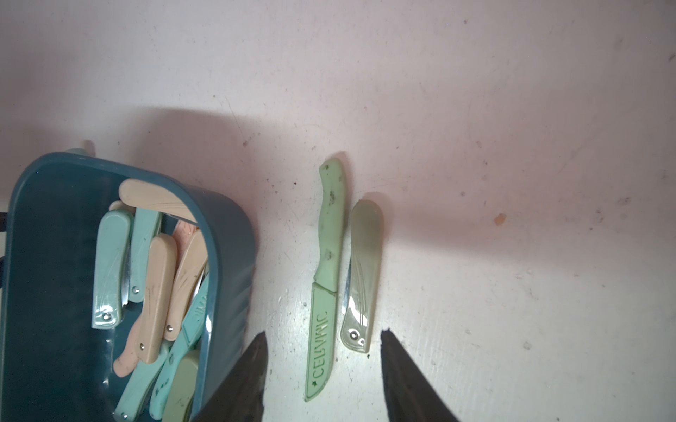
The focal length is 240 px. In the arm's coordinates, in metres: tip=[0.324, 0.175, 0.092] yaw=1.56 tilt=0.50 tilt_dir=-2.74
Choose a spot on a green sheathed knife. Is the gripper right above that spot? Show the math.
Green sheathed knife: pixel (331, 226)
Where the gripper would land: (353, 287)
Offset right in the image ≈ -0.015 m
Offset up in the image ≈ 0.040 m
Image right, in the arm's axes = (cos(yaw), sin(yaw)) = (cos(1.56), sin(1.56)) = (0.011, 1.000)
Image up, in the arm's axes = (-sin(yaw), cos(yaw)) = (-1.000, 0.011)
Move = offset right × image right + offset up × image up = -0.015 × (0.011, 1.000) + 0.040 × (-1.000, 0.011) = (-0.040, -0.015) m
New position = tip + move = (0.324, 0.175) + (-0.040, -0.015) = (0.284, 0.160) m
Length of the move = √((-0.040)² + (-0.015)²) = 0.043 m
Lined up (within 0.02 m)? 0.043 ≥ 0.02, so no
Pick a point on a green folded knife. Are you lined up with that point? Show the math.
Green folded knife: pixel (362, 270)
Where the gripper would land: (353, 287)
Offset right in the image ≈ 0.006 m
Offset up in the image ≈ 0.012 m
Image right, in the arm's axes = (cos(yaw), sin(yaw)) = (cos(1.56), sin(1.56)) = (0.011, 1.000)
Image up, in the arm's axes = (-sin(yaw), cos(yaw)) = (-1.000, 0.011)
Move = offset right × image right + offset up × image up = 0.006 × (0.011, 1.000) + 0.012 × (-1.000, 0.011) = (-0.012, 0.006) m
New position = tip + move = (0.324, 0.175) + (-0.012, 0.006) = (0.312, 0.181) m
Length of the move = √((-0.012)² + 0.006²) = 0.013 m
Lined up (within 0.02 m)? 0.013 < 0.02, so yes
